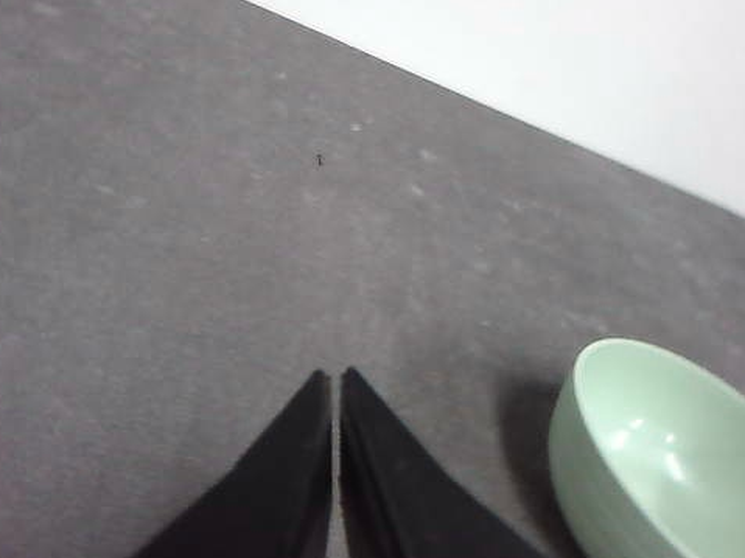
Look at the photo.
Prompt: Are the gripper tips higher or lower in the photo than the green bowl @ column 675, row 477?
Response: higher

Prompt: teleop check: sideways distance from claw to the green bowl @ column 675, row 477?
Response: right: 15.9 centimetres

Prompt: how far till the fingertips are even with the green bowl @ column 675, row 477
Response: 16.8 centimetres

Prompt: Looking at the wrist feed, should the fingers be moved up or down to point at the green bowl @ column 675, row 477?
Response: down

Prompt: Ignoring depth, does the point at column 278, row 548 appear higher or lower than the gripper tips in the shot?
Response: lower

